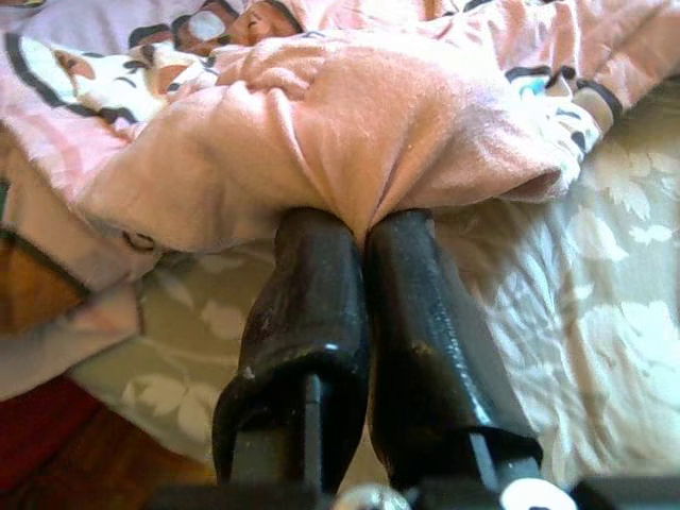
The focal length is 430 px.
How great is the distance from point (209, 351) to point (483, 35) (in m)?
0.390

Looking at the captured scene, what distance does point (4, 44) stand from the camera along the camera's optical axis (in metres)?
0.287

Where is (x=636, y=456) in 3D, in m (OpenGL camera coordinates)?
(0.204, -0.139, -0.283)

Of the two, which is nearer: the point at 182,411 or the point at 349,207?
the point at 349,207

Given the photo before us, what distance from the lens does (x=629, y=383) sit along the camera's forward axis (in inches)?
11.95

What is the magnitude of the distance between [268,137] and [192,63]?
0.326 meters

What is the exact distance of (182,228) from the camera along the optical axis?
0.100 metres

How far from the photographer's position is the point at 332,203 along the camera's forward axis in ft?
0.254

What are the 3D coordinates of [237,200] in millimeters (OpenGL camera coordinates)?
(-21, 11, -91)

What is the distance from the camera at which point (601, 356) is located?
1.027 ft

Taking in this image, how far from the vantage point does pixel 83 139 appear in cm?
29.7

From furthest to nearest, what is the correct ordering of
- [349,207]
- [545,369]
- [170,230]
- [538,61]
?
[538,61] > [545,369] > [170,230] > [349,207]

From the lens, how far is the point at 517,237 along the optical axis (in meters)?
0.353

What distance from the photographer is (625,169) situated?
396 millimetres

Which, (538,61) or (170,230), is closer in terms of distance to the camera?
(170,230)

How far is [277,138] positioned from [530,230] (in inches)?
12.98

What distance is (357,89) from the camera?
80 millimetres

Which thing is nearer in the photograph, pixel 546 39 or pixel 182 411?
pixel 182 411

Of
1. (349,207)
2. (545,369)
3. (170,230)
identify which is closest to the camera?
(349,207)

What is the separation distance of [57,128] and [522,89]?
391mm

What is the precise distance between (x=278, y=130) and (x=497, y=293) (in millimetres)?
294

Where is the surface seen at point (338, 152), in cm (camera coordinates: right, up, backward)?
(0.0, 1.8, -7.7)

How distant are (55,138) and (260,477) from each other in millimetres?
314
